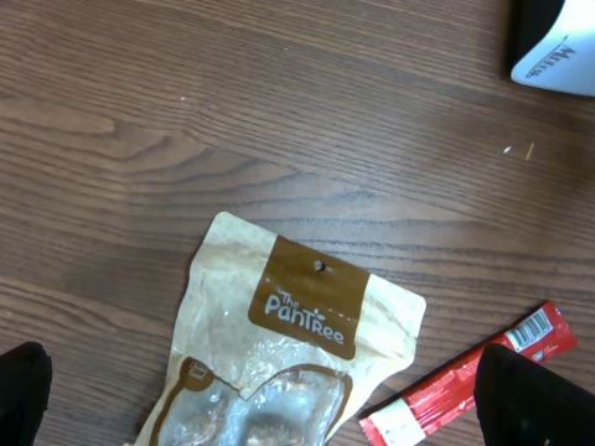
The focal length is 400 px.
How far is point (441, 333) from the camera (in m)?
0.28
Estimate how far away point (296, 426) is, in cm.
25.5
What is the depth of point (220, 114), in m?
0.29
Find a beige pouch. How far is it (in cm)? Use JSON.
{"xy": [296, 328], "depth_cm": 24.6}
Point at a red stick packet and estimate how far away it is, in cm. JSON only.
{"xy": [431, 403], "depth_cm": 26.6}
